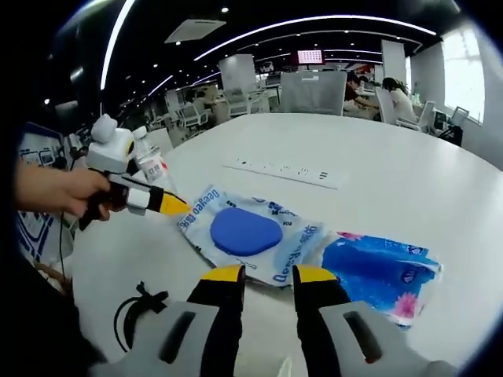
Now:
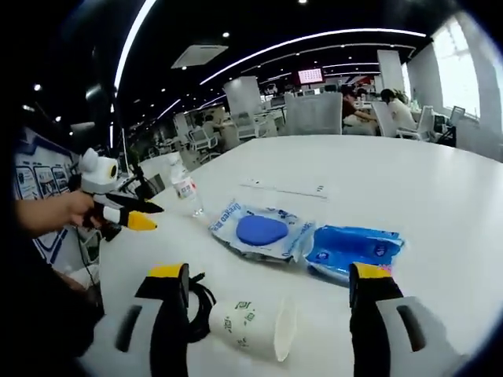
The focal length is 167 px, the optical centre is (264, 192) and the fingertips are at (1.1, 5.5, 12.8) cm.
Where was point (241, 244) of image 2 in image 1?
[216, 252]
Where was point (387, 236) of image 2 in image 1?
[419, 257]
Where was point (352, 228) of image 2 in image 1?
[372, 240]
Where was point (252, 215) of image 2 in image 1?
[234, 208]
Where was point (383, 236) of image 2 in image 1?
[416, 258]
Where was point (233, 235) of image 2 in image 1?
[207, 236]
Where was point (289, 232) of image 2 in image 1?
[284, 237]
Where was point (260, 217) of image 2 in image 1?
[244, 211]
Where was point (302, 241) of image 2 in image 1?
[304, 257]
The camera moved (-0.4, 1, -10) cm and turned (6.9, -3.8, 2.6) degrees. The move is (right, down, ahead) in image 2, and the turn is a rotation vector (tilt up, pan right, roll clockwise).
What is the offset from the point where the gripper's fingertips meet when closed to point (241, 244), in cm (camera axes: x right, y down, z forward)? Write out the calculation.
Match in image 1: (216, 252)
Lens distortion: small
Corrected for the turn = (216, 252) rotated by (-6.9, 3.8, -2.6) degrees = (229, 277)
Parallax in y = 277 − 244 = 33 px
Pixels from centre = 277 − 192 = 85 px
Depth = (focal length × move down − pixels from centre × move ahead) ÷ parallax = (167 × 1 − 85 × (-10)) ÷ 33 = (167 − (-850)) ÷ 33 = 1017 ÷ 33 = 30.8 cm
Right of the camera ≈ -4.4 cm
Down from the camera ≈ 10.1 cm
Offset = (right, down, depth) − fingertips = (-4.4, 10.1, 30.8) − (1.1, 5.5, 12.8) = (-5.5, 4.6, 18.0) cm
Is that point where the fingertips would close? no
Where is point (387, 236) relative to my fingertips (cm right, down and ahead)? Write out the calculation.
Match in image 1: (419, 257)
Lens distortion: too large to triangulate
Depth ≈ 17.9 cm
Right of the camera ≈ 17.0 cm
Down from the camera ≈ 6.1 cm
Offset = (right, down, depth) − fingertips = (17.0, 6.1, 17.9) − (1.1, 5.5, 12.8) = (15.9, 0.6, 5.1) cm
Is that point where the fingertips would close? no
